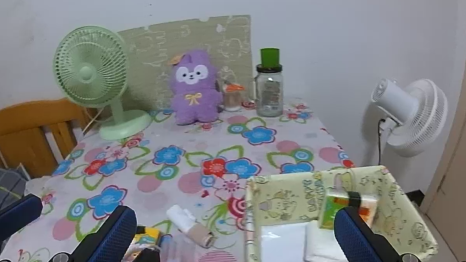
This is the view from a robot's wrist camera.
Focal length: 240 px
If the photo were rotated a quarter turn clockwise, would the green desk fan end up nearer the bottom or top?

Top.

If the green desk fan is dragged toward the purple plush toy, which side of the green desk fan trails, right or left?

Left.

